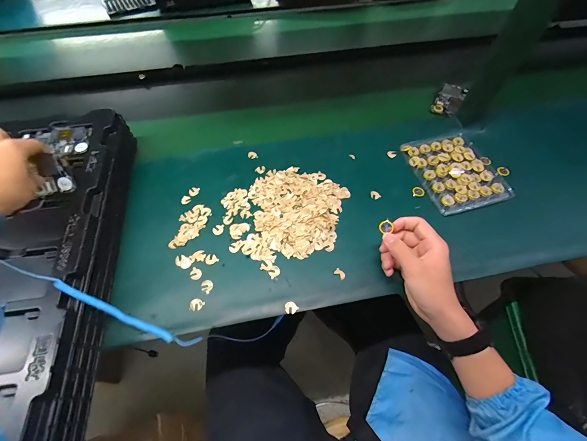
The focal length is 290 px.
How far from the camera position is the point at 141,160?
23.59 inches

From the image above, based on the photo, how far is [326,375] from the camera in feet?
3.323

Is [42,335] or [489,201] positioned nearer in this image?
[42,335]

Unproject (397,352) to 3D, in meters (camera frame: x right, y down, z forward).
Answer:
(0.211, 0.268, 0.584)

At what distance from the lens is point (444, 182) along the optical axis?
0.544m

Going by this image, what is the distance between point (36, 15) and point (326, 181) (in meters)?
1.405

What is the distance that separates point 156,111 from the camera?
0.898 m

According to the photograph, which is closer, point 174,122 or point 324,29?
point 174,122

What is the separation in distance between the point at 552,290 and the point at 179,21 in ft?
4.192

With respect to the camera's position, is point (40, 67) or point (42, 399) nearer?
point (42, 399)

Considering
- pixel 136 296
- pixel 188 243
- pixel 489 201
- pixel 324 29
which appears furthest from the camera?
pixel 324 29

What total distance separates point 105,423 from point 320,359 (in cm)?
74.3

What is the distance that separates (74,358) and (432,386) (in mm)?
568

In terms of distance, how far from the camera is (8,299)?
1.224 feet

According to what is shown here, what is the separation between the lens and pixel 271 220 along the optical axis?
19.84 inches

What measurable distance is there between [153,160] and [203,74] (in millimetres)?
319

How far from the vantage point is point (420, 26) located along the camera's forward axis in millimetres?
1080

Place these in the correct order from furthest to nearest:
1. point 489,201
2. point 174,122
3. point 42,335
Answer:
point 174,122 > point 489,201 > point 42,335

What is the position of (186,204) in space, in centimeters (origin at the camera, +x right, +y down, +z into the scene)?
(-19.5, -2.9, 52.6)

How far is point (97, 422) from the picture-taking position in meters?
0.941

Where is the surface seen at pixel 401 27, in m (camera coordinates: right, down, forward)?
(0.401, -0.716, 1.075)

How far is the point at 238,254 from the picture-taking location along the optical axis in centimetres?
47.6

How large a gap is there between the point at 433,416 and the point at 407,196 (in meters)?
0.379
